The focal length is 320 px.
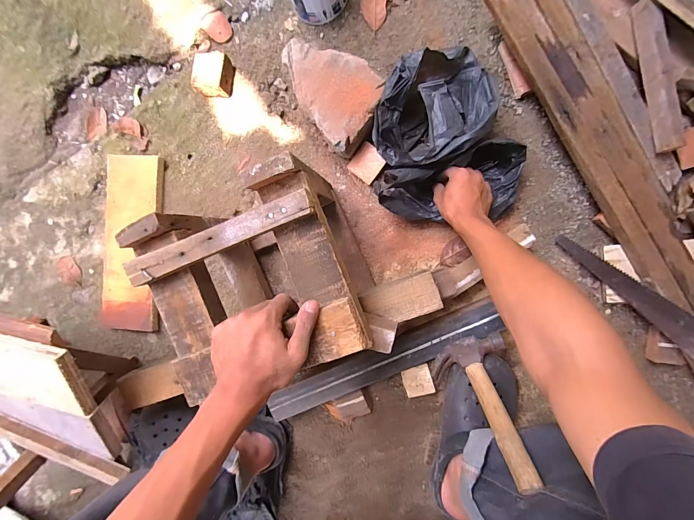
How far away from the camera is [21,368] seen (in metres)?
0.424

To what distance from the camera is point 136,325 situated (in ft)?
2.205

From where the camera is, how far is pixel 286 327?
1.186 ft

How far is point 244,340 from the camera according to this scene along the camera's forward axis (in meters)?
0.338

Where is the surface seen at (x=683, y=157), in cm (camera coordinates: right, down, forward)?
(53.4, -16.3, 51.0)

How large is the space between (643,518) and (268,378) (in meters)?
0.293

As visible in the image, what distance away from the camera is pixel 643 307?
51.5cm

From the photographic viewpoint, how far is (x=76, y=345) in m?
0.705

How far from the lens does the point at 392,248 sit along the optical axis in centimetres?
60.3

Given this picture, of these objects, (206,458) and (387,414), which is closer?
(206,458)

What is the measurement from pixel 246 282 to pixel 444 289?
13.57 inches

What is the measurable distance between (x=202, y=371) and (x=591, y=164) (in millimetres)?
636

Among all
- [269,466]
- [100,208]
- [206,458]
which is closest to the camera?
[206,458]

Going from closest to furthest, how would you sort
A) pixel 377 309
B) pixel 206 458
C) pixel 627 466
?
pixel 627 466
pixel 206 458
pixel 377 309

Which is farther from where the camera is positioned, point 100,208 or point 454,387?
point 100,208

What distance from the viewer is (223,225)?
0.363m

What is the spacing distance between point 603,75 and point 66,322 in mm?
1117

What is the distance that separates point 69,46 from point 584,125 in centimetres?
103.8

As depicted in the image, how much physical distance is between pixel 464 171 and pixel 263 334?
379 mm

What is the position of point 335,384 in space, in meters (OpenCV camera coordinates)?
(-0.022, 0.231, 0.597)

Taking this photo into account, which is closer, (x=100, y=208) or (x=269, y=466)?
(x=269, y=466)

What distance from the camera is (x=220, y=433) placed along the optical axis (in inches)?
11.48

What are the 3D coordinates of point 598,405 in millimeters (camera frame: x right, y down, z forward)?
(175, 101, 225)
